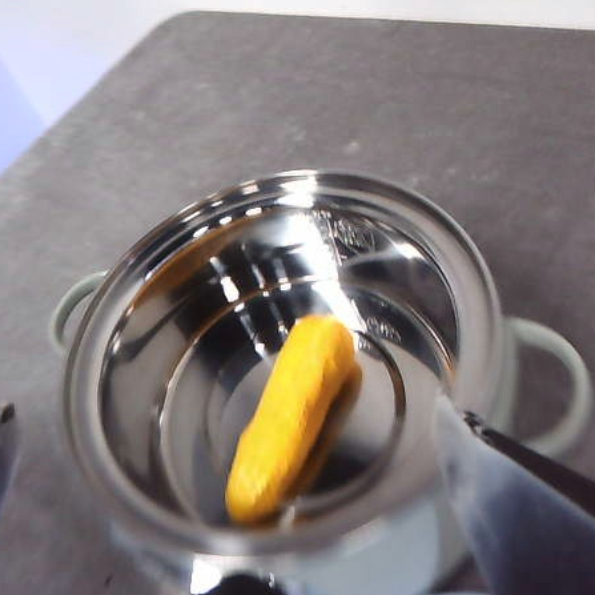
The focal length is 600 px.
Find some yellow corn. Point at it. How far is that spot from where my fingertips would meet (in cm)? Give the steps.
Where the fingertips would meet: at (230, 420), depth ≈ 13.4 cm
Yellow corn: at (296, 413), depth ≈ 34.6 cm
Forward = object depth − fingertip depth = 34.6 − 13.4 = 21.2 cm
Right of the fingertips ≈ 3.7 cm
Down from the fingertips ≈ 3.7 cm
Total distance = √(forward² + right² + down²) = √(21.2² + 3.7² + 3.7²) = 21.8 cm
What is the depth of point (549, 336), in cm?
28.6
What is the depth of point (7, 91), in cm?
133.6
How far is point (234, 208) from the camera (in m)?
0.39
